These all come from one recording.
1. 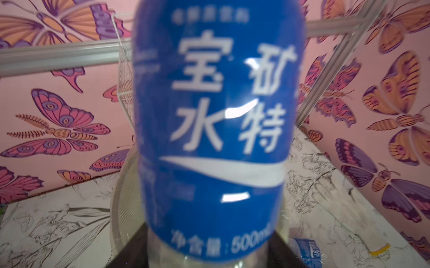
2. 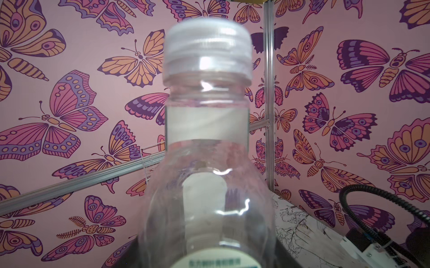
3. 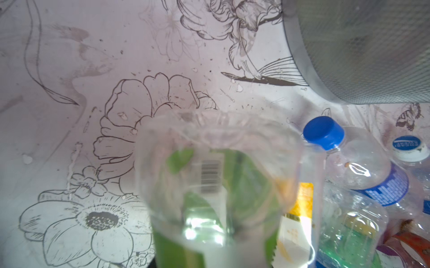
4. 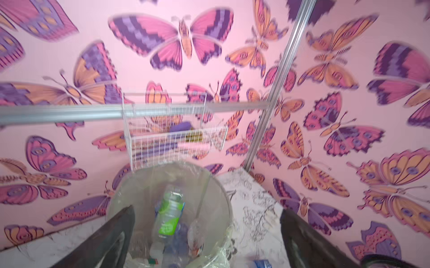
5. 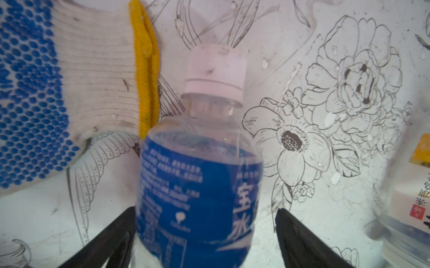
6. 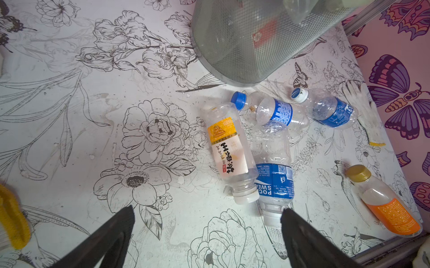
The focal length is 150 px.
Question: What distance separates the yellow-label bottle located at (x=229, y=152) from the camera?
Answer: Approx. 0.244 metres.

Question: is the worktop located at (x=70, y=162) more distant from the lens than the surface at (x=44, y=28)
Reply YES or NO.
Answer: NO.

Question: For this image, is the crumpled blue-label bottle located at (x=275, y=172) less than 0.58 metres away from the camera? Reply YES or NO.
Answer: YES.

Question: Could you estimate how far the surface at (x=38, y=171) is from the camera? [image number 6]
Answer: Approx. 0.188 metres.

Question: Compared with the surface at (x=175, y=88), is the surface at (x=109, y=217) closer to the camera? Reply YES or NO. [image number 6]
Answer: YES.

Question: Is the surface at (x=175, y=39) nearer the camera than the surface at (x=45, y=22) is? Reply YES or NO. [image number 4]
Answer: NO.

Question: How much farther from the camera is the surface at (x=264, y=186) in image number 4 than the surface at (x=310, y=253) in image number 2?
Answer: 0.323 metres.

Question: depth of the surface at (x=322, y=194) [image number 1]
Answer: Approx. 0.525 metres.

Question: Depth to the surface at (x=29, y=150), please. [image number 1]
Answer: Approx. 0.389 metres.

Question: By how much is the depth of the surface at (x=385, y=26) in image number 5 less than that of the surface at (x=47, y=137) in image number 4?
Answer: 0.243 metres.

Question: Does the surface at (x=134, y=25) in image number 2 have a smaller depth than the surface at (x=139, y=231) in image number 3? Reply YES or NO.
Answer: NO.

